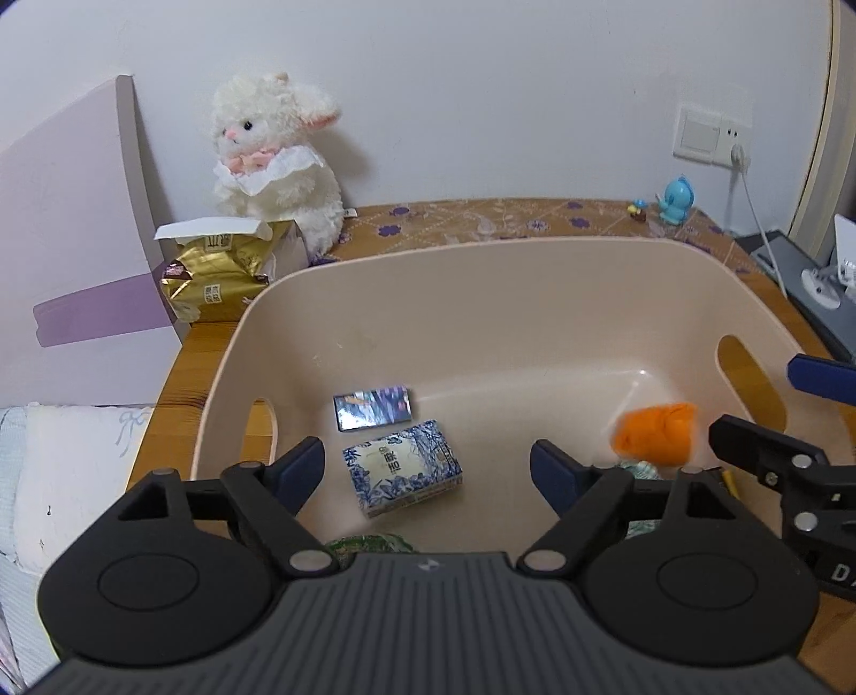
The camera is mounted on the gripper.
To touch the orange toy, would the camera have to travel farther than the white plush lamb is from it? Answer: no
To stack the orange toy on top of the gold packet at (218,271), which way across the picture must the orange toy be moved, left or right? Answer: left
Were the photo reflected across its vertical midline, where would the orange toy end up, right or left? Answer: left
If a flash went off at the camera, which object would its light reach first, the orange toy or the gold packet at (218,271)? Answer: the orange toy
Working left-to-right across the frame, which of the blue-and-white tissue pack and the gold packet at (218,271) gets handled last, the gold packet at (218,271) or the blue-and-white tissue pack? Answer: the blue-and-white tissue pack
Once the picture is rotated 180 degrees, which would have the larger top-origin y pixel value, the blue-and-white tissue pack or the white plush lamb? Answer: the white plush lamb
